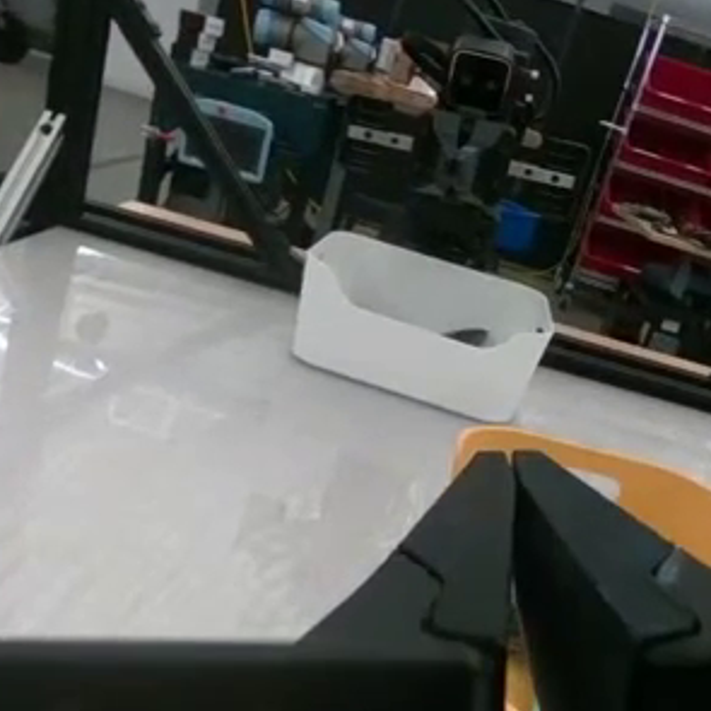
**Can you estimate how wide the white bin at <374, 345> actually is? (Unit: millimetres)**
roughly 182 mm

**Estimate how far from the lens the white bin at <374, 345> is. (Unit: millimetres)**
585 mm.

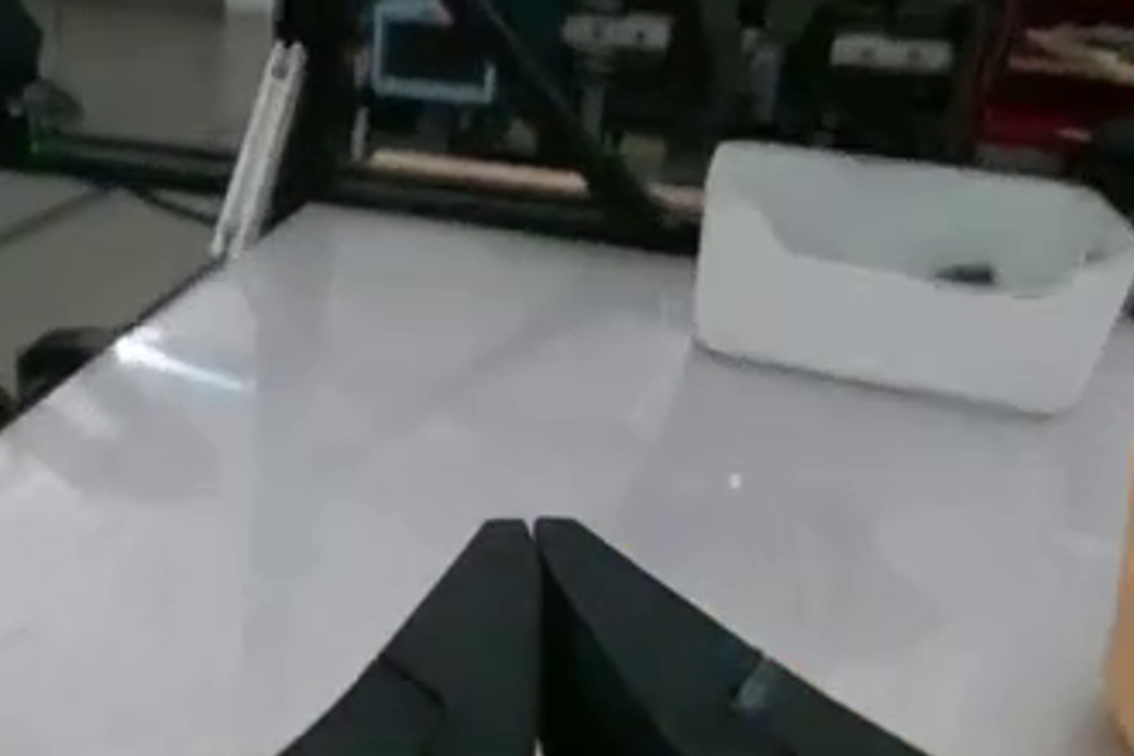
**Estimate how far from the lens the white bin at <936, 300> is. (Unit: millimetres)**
509 mm.

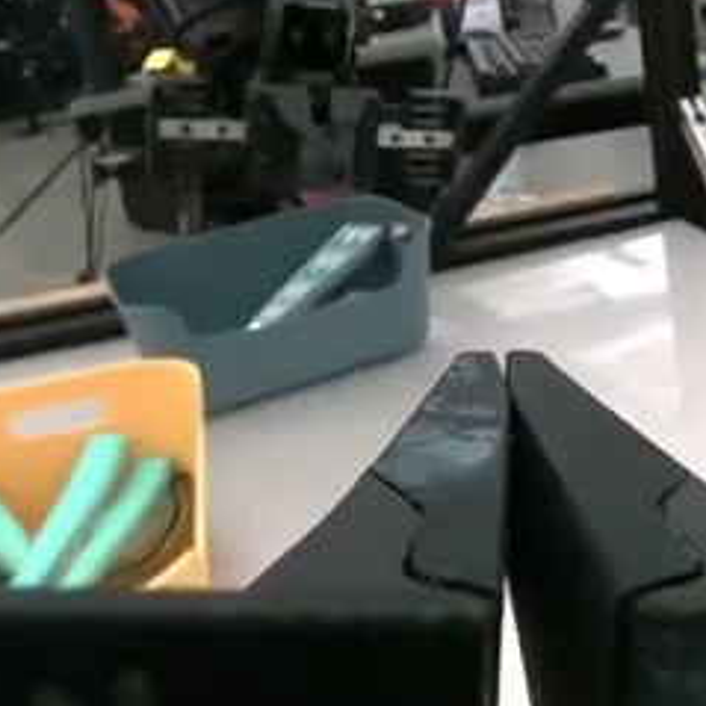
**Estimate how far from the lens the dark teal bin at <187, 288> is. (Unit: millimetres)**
695 mm.

